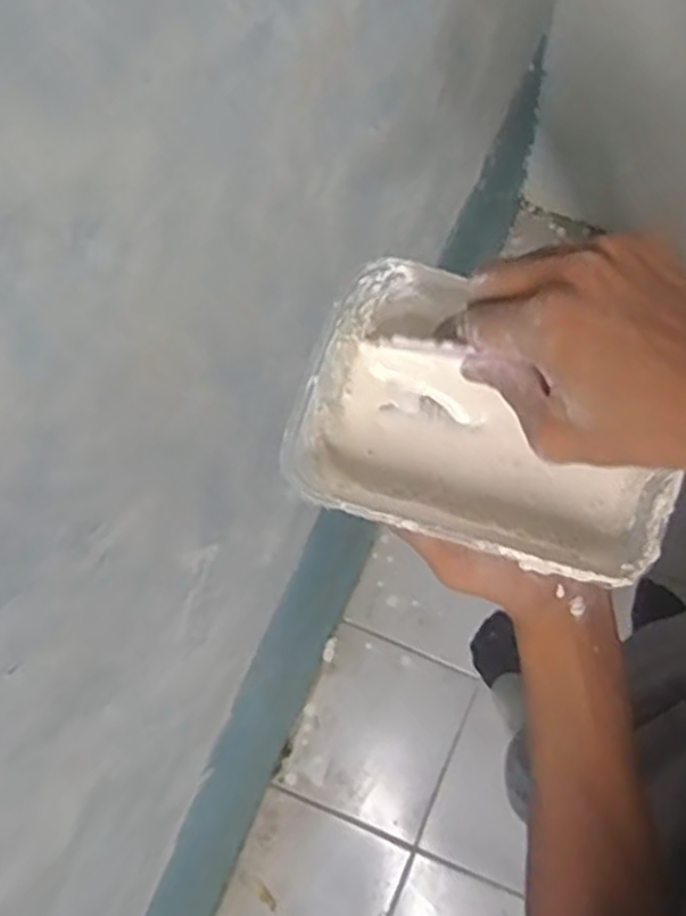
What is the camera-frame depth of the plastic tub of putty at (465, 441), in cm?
38.8
